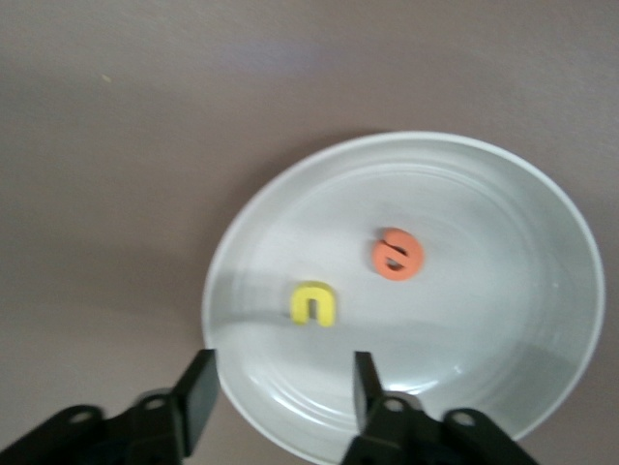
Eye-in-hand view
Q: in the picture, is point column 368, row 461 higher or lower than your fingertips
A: lower
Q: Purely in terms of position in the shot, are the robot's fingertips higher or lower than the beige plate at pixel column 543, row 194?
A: lower
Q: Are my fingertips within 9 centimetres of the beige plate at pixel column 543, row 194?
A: no
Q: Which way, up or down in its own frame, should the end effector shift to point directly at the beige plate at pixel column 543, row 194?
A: up
